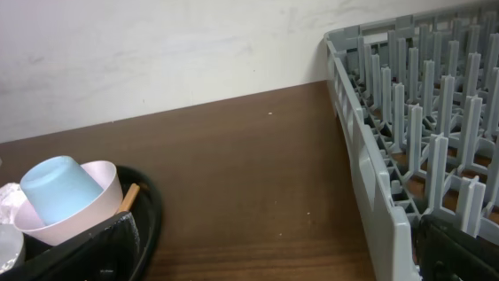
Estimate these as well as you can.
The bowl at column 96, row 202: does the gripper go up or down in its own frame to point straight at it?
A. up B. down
B. down
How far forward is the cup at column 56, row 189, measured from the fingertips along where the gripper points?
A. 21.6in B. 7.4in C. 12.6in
B. 7.4in
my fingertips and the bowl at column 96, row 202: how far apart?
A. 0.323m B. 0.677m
A. 0.323m
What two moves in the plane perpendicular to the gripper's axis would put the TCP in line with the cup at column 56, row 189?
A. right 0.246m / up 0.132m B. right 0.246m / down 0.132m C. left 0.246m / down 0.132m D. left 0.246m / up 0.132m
C. left 0.246m / down 0.132m
